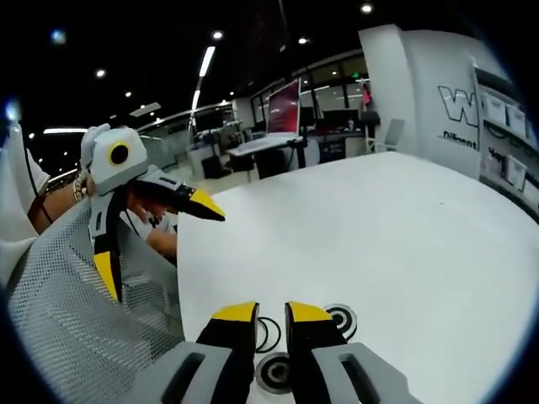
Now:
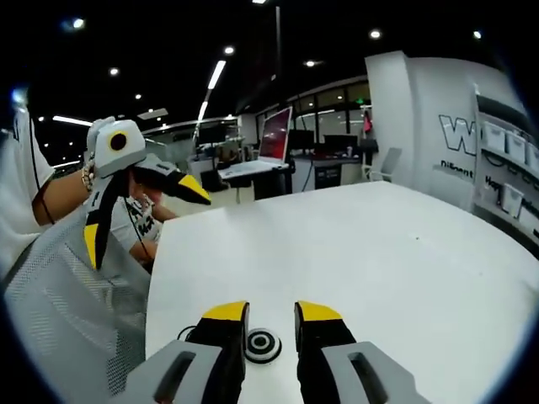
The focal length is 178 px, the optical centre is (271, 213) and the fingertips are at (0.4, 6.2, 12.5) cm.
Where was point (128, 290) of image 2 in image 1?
[151, 286]
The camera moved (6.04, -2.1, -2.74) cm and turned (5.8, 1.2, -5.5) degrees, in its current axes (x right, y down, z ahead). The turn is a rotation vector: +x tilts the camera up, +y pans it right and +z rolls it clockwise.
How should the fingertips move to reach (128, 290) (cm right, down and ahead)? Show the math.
Match in image 1: (151, 286)
Lens distortion: too large to triangulate
Depth ≈ 20.4 cm
Right of the camera ≈ -23.8 cm
Down from the camera ≈ 12.9 cm
From the fingertips = (right, down, depth) − fingertips = (-23.8, 12.9, 20.4) − (0.4, 6.2, 12.5) = (-24.2, 6.7, 7.9) cm
Would the fingertips close on that exact spot? no
